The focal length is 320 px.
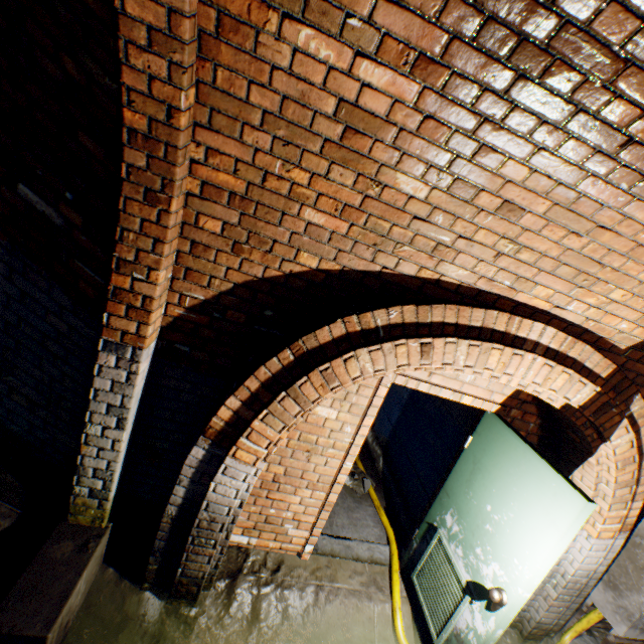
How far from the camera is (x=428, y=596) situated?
2.99 m

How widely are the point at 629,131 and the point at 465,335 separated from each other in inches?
50.2

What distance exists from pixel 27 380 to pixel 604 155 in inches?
144

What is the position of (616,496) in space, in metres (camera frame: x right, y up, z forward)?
(2.57, -1.52, 2.81)

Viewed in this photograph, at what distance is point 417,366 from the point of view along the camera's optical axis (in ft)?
7.16

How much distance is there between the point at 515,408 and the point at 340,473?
5.73ft

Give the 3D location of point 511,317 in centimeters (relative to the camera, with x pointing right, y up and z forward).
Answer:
(130, 3, 221)

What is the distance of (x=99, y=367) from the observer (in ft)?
6.75

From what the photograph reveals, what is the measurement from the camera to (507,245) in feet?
6.40

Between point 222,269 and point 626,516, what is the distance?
4.18 meters

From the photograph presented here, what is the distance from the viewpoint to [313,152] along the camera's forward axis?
1656 mm

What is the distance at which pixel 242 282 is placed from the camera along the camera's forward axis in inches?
84.2

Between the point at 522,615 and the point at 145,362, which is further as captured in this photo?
the point at 522,615

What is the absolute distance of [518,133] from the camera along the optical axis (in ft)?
4.81

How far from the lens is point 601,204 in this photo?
169 cm

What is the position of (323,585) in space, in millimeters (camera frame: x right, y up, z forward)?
(14, -2515, 3078)

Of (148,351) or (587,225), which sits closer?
(587,225)

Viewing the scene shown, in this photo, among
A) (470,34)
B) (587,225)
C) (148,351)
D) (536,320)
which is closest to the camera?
(470,34)

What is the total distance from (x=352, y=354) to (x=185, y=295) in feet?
3.86

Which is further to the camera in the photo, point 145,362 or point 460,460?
point 460,460

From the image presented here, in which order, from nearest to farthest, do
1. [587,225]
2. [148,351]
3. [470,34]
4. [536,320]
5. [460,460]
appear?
[470,34]
[587,225]
[148,351]
[536,320]
[460,460]

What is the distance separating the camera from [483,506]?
2744 millimetres

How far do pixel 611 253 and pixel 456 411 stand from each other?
2.50 metres
